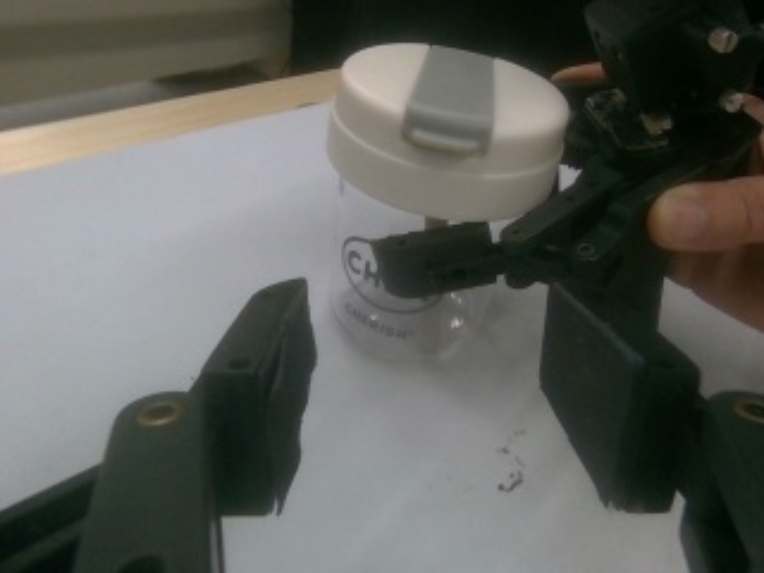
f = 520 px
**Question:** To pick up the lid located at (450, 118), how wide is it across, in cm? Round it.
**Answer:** Around 7 centimetres across.

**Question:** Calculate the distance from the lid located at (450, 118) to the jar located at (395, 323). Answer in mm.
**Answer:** Somewhere around 93 millimetres.

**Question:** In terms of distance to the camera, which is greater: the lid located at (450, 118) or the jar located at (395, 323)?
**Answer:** The jar, by depth.

